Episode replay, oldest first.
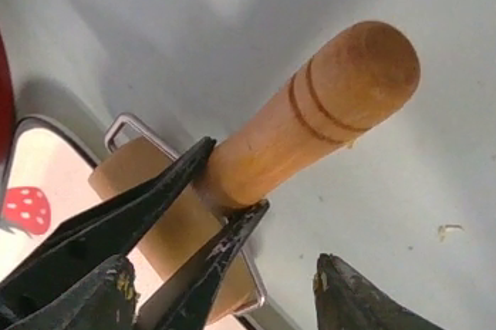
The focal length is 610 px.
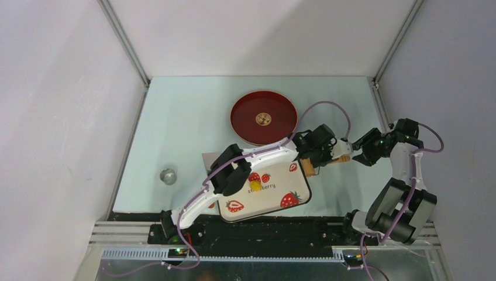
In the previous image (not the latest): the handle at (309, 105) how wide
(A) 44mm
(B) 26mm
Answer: (B) 26mm
